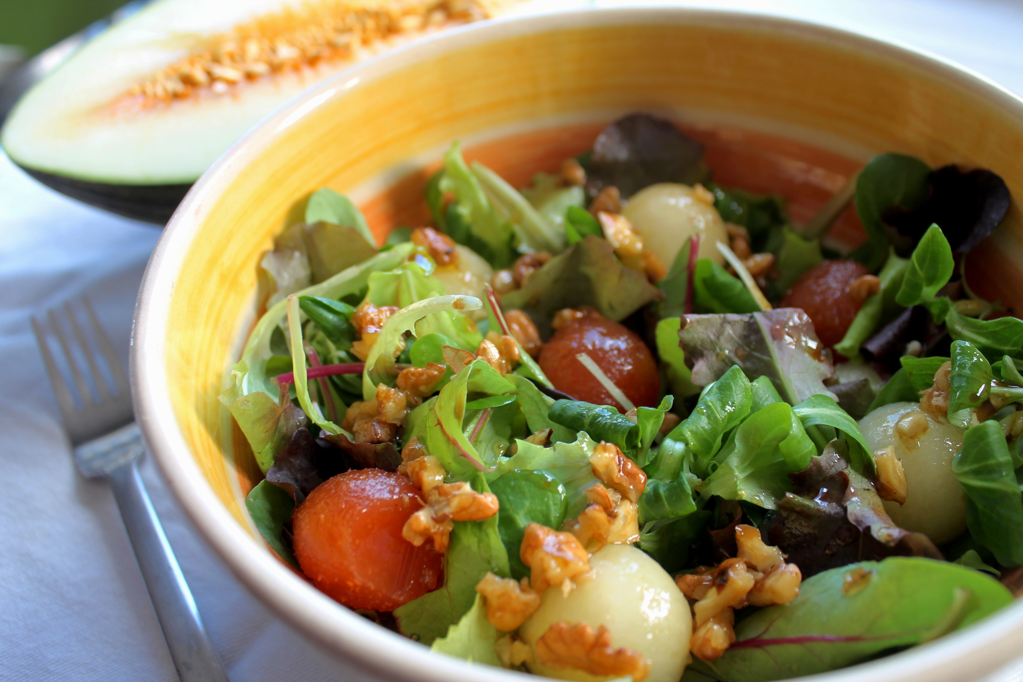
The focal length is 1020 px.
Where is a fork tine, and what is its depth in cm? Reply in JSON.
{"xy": [54, 373], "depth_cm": 24.0}
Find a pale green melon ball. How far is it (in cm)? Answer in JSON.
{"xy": [921, 468], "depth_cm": 17.4}
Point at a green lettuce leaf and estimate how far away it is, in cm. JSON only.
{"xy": [457, 580], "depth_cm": 16.1}
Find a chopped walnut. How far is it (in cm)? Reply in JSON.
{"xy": [735, 590], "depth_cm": 15.8}
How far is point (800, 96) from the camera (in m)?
0.228
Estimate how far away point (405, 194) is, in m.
0.234
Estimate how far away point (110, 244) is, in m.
0.287
